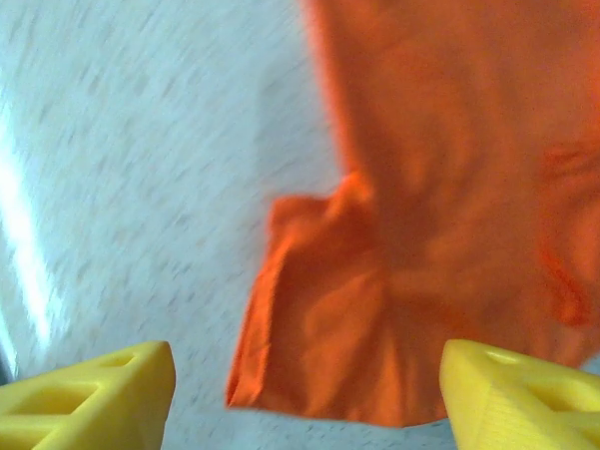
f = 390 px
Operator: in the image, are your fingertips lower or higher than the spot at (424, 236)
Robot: Lower.
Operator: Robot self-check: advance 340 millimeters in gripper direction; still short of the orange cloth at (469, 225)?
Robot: No.
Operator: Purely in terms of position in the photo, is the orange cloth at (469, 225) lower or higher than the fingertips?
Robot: Higher.
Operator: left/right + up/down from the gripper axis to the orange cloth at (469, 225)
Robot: Right: 4.9 inches, down: 2.5 inches.
